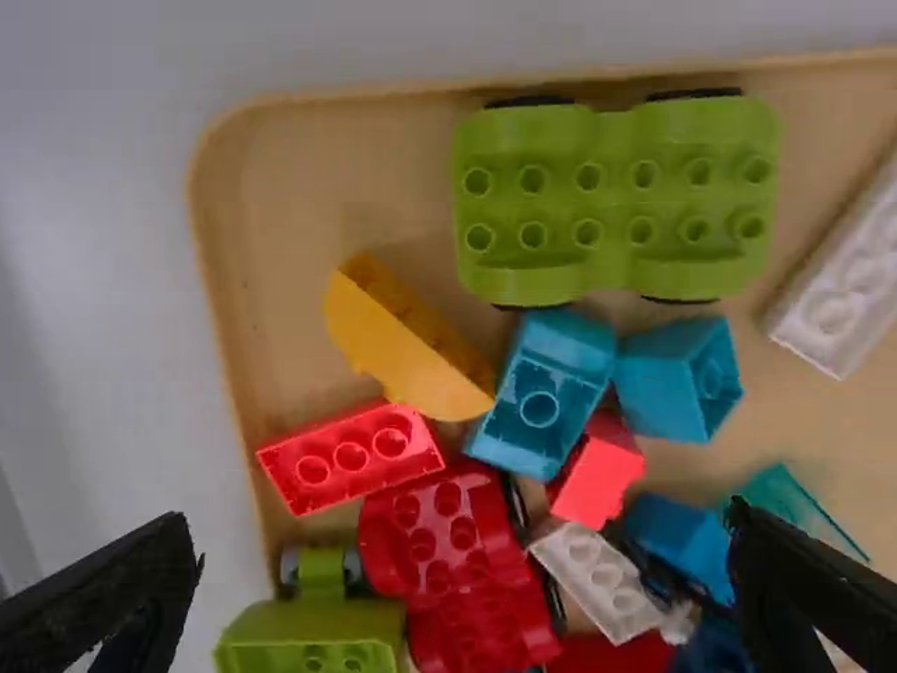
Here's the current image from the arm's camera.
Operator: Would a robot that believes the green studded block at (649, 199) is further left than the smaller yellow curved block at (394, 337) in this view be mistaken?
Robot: yes
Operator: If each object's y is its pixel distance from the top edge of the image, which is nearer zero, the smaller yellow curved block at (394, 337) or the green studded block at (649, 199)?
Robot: the green studded block
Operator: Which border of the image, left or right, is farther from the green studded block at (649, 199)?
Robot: left
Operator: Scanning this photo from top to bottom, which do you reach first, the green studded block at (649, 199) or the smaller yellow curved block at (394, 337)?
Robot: the green studded block
